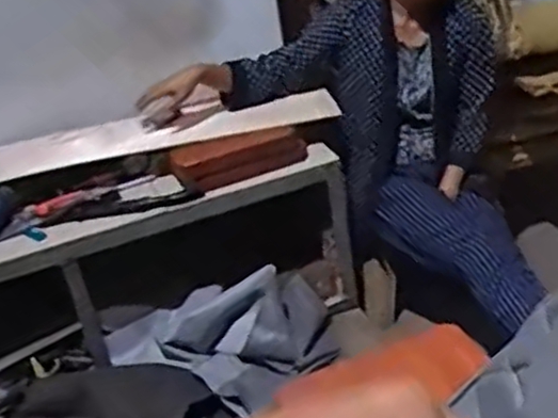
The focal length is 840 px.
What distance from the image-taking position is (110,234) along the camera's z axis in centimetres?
166.3

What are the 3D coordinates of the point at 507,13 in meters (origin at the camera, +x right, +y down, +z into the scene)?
(0.518, -0.444, 1.887)

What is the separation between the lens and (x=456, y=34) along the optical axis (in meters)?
1.92

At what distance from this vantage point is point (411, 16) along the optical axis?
1897 mm

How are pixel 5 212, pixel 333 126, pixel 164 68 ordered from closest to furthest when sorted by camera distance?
pixel 5 212, pixel 333 126, pixel 164 68

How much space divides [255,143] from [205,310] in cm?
36.6

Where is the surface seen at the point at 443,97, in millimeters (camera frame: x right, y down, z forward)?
(394, -268, 2006)

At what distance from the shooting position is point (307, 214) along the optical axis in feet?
6.05

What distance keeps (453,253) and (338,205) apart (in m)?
0.30

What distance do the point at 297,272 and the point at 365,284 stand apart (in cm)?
20.3

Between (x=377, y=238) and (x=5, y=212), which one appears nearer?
(x=5, y=212)

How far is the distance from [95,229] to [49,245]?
89mm

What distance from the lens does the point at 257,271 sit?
5.892 ft

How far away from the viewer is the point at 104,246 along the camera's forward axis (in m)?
1.67

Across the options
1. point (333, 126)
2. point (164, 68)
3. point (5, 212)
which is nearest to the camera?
point (5, 212)

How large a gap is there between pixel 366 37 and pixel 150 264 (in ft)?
2.30

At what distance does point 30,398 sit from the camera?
1725 millimetres

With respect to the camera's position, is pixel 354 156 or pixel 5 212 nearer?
pixel 5 212

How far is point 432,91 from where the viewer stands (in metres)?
1.89

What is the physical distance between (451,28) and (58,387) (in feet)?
3.80

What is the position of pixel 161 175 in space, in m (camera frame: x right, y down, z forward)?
(-0.237, -0.068, 1.733)

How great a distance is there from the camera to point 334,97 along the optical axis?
1.92 meters

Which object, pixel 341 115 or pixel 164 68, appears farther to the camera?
pixel 164 68
